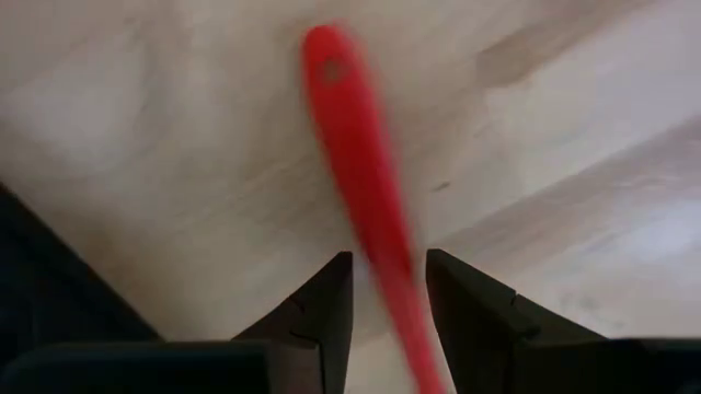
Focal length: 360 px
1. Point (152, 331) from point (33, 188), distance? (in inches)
2.2 inches
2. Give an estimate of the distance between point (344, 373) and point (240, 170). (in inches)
2.4 inches
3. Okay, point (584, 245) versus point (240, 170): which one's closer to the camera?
point (240, 170)
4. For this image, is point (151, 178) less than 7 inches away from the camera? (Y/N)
Y
